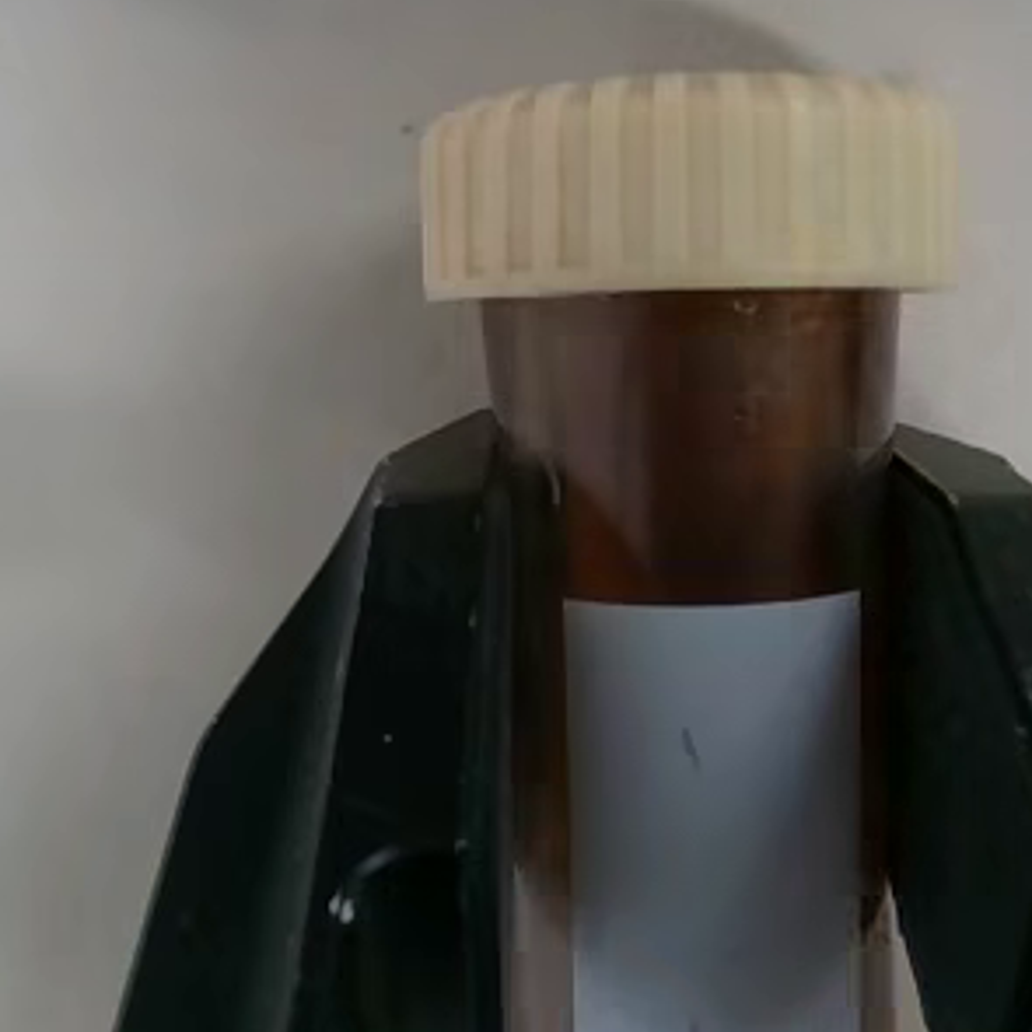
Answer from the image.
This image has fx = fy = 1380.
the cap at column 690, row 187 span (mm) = 32
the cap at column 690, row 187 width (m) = 0.012
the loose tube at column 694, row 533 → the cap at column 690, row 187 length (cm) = 2.0
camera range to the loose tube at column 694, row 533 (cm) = 7.8
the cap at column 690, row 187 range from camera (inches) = 2.9
